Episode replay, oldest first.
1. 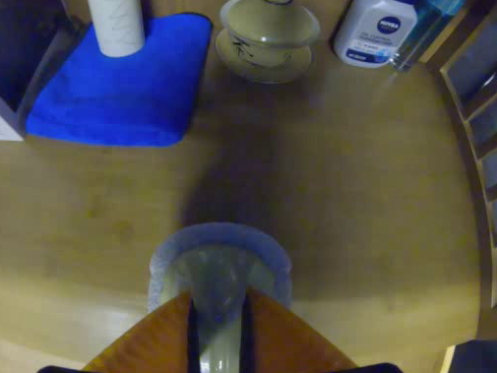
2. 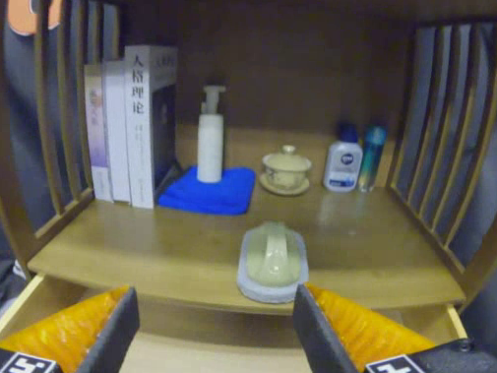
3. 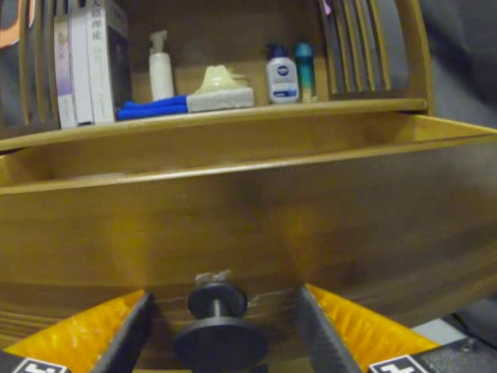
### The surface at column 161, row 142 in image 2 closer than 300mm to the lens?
No.

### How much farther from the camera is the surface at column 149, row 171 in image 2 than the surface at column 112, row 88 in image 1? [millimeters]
221mm.

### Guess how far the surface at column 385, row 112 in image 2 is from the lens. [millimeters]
About 533mm.

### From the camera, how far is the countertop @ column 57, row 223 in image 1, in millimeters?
About 197mm.

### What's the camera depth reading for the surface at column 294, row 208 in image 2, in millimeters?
About 508mm.

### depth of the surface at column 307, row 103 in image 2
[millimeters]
About 537mm.

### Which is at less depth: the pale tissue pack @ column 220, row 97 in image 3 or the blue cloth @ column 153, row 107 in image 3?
The pale tissue pack.

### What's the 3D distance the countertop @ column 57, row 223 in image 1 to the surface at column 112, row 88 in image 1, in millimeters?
About 128mm.

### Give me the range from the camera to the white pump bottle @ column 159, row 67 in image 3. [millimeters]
About 565mm.

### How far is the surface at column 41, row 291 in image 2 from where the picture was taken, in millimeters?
About 297mm.

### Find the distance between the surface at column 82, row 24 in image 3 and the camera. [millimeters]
About 422mm.

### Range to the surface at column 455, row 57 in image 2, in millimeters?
About 338mm.

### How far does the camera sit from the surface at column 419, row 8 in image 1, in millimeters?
About 208mm.

